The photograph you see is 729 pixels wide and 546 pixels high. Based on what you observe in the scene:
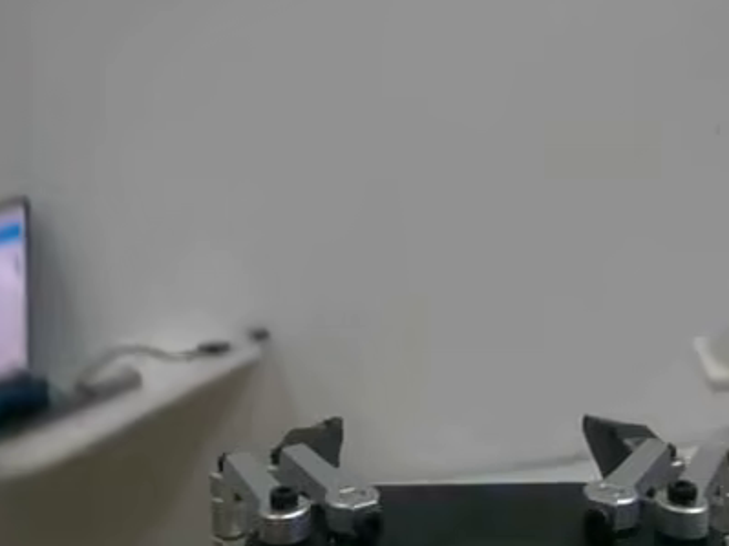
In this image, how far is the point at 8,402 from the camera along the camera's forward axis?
562 millimetres

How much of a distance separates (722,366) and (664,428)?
1.264ft

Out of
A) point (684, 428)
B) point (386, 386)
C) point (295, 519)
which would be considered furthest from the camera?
point (386, 386)

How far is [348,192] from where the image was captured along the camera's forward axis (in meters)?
0.696

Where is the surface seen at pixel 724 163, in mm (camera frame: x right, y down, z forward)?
(362, -111, 567)

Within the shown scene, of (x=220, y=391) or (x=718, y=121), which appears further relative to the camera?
(x=220, y=391)

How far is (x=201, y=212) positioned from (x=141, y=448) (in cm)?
32.5

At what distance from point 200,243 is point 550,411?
0.464 meters

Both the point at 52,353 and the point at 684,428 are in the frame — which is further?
the point at 52,353

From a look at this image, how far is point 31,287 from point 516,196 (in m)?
0.636

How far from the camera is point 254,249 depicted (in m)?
0.741

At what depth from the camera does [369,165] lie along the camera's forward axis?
0.684 m

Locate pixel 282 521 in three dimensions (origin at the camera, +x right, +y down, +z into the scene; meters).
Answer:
(-0.020, 0.063, 0.154)

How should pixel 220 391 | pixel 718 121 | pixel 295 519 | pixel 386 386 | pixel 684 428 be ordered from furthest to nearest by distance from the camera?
1. pixel 220 391
2. pixel 386 386
3. pixel 684 428
4. pixel 718 121
5. pixel 295 519

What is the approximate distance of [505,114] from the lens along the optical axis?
2.066 feet

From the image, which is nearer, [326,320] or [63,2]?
[326,320]

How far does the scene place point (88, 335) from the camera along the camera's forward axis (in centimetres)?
82.8

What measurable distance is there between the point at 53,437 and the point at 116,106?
17.52 inches

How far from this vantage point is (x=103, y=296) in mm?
815

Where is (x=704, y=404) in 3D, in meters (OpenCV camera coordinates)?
(0.364, 0.141, 0.601)

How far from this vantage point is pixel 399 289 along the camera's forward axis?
27.21 inches

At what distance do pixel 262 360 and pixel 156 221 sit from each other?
21.7cm

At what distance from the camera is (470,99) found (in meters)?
0.639
